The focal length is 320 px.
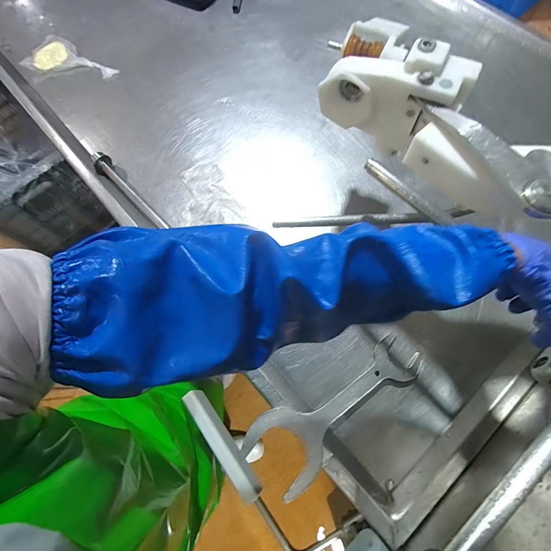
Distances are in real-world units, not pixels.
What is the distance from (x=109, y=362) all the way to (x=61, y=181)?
995 millimetres

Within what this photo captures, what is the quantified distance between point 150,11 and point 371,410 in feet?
3.946

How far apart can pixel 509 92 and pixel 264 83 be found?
61.3 cm

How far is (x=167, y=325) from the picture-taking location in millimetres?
213

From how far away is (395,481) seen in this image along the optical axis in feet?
1.726

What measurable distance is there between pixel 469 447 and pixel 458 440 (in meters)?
0.017

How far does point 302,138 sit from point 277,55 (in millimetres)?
295

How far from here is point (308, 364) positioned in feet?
1.959

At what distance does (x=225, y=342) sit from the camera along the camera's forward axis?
0.228 metres

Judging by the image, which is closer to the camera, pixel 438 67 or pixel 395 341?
pixel 438 67

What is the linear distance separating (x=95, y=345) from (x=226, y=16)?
1.095m

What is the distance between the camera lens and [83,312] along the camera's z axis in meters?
0.189

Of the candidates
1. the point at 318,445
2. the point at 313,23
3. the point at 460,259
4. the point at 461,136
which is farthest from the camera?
the point at 313,23

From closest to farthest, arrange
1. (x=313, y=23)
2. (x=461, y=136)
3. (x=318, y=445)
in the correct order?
(x=461, y=136), (x=318, y=445), (x=313, y=23)

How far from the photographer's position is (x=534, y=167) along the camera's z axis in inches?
13.97

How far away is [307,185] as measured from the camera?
28.71 inches

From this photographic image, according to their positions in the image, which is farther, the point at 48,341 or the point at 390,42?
the point at 390,42

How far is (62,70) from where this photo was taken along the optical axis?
0.897 m

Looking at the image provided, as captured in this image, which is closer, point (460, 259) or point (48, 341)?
point (48, 341)

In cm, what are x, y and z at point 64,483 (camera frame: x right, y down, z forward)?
(-13.9, 13.8, 20.9)

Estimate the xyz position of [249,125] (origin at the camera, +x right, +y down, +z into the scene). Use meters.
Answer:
(-0.066, -0.373, 0.788)

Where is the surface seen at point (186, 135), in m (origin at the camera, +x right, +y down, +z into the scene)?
(-0.220, -0.348, 0.784)

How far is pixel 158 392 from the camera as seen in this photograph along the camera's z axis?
72.1 centimetres
